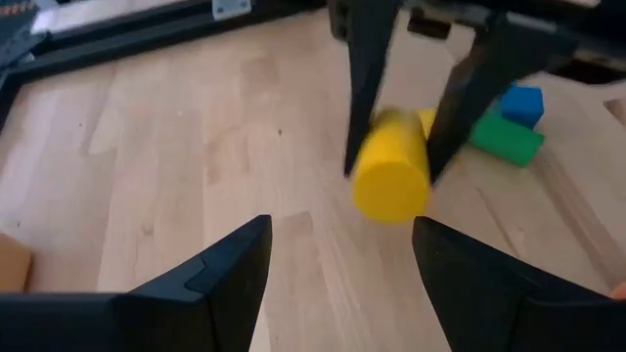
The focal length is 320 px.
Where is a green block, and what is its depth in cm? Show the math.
Position in the image: (501, 137)
Edge pixels: (496, 155), (515, 123)
Apparent size = sqrt((515 - 496)**2 + (155 - 123)**2) = 37 px
Real size ~ 2.9 cm
Depth = focal length * real size / apparent size = 320 * 2.9 / 37 = 25.1 cm
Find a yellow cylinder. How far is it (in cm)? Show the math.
Position in the image: (392, 175)
Edge pixels: (356, 162), (427, 167)
Apparent size = sqrt((427 - 356)**2 + (167 - 162)**2) = 71 px
Real size ~ 2.7 cm
Depth = focal length * real size / apparent size = 320 * 2.7 / 71 = 12.2 cm
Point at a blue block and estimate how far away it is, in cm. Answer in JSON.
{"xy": [522, 99], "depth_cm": 25.9}
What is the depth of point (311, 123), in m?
0.32
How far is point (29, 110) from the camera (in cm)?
39.2
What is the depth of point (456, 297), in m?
0.08
